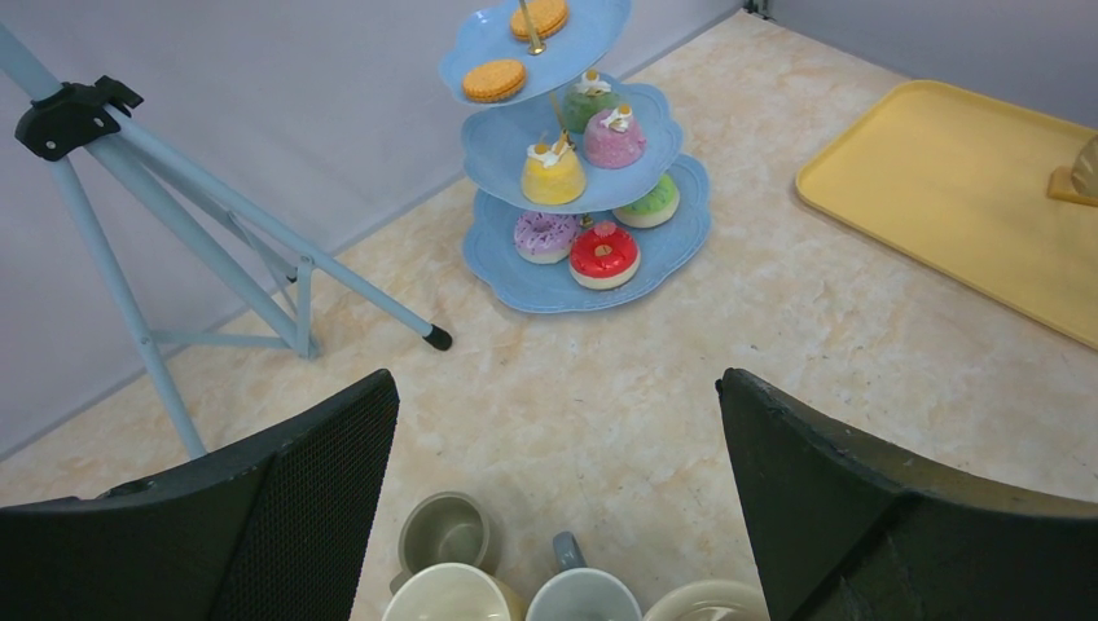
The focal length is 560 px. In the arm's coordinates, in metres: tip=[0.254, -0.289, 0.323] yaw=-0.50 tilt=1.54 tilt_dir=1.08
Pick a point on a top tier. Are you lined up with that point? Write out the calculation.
Top tier: at (582, 44)
Where the gripper would land if it went straight down: (649, 606)
Gap right in the picture ~ 0.001 m
Gap up in the picture ~ 0.342 m
Picture right, in the arm's axes = (cos(yaw), sin(yaw)) = (cos(-0.50), sin(-0.50)) = (0.878, -0.479)
Picture up, in the arm's axes = (-sin(yaw), cos(yaw)) = (0.479, 0.878)
Move = gap right * picture right + gap up * picture up = 0.001 * (0.878, -0.479) + 0.342 * (0.479, 0.878) = (0.165, 0.300) m
New position = tip + move = (0.254, -0.289) + (0.165, 0.300) = (0.419, 0.011) m
Distance to move = sqrt(0.165**2 + 0.300**2) = 0.342 m
Lined up (within 0.02 m)? 0.342 >= 0.02, so no
